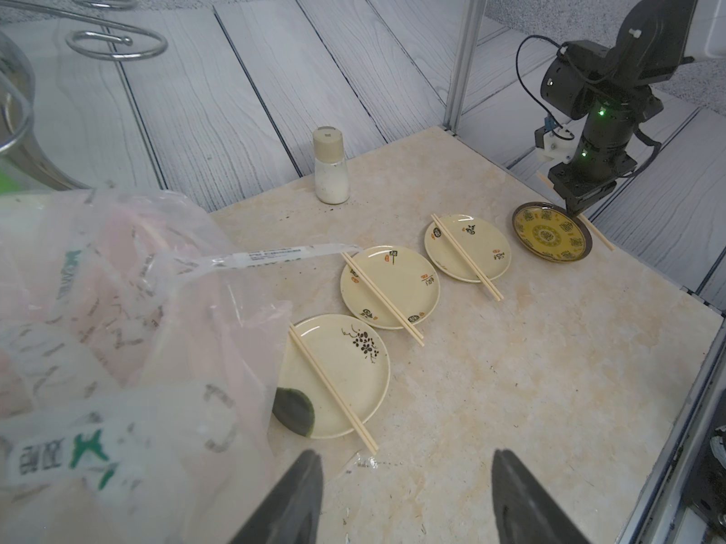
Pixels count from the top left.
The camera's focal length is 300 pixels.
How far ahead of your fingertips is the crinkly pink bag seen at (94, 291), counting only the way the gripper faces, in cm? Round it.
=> It's 7 cm.
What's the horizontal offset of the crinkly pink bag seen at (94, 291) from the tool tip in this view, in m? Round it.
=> About 0.15 m left.
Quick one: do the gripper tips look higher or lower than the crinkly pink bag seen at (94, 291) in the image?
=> The gripper tips are lower in the image.
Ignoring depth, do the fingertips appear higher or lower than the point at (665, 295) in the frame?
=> The fingertips are lower in the frame.
